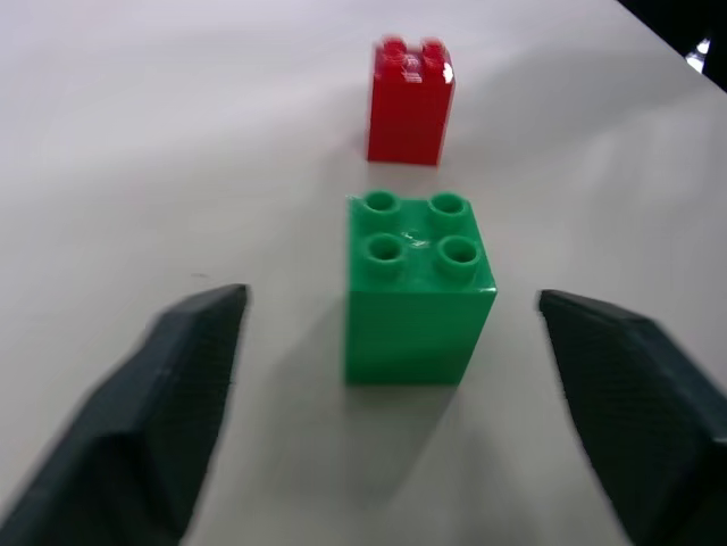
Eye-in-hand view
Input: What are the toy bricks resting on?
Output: The toy bricks are resting on a plain whitish surface.
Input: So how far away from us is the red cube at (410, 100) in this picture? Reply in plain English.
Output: The distance from the camera to the red cube at (410, 100) is 183 mm.
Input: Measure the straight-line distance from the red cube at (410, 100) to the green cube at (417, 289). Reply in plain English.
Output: The red cube at (410, 100) and the green cube at (417, 289) sit about 113 mm from each other.
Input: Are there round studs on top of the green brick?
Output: Yes, the green brick has round studs on top.
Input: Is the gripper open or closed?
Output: The gripper is open, with a wide gap between its two dark fingers.
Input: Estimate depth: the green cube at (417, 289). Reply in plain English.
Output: The camera sees the green cube at (417, 289) at a depth of 98 mm.
